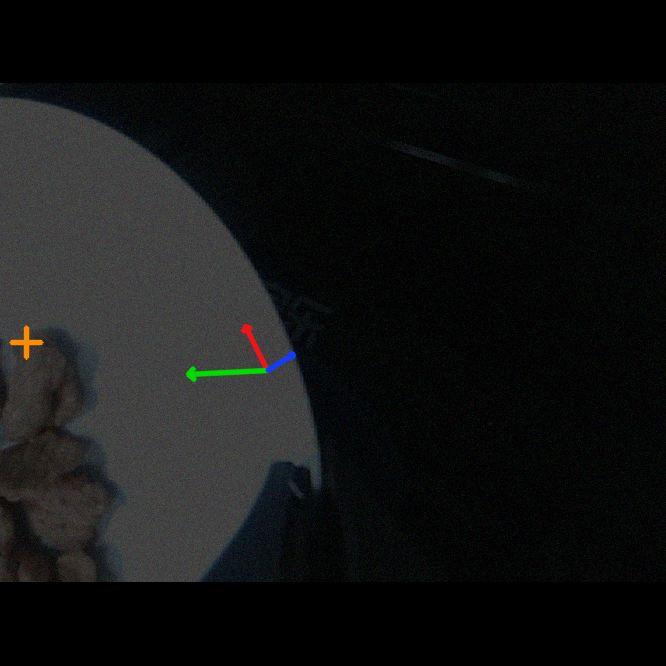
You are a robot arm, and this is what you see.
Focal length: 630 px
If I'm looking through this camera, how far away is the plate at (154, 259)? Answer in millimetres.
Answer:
That's 132 millimeters.
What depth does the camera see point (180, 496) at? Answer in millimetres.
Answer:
About 136 millimeters from the camera.
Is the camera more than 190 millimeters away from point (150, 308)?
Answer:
Nope.
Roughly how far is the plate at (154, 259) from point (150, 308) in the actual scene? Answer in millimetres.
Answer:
My estimate is 11 millimeters.
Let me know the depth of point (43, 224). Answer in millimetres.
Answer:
I'd estimate 140 millimeters.
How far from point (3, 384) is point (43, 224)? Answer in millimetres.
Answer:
Straight line: 40 millimeters.
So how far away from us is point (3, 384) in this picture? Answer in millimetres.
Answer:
It's about 149 millimeters away.
